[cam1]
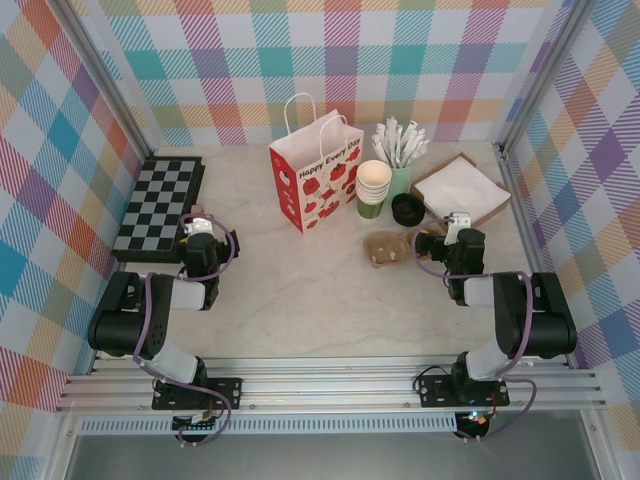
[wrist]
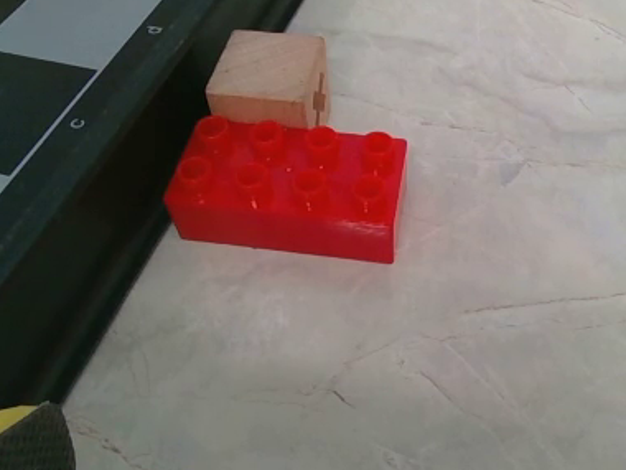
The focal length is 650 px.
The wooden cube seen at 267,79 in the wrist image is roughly 4 centimetres across.
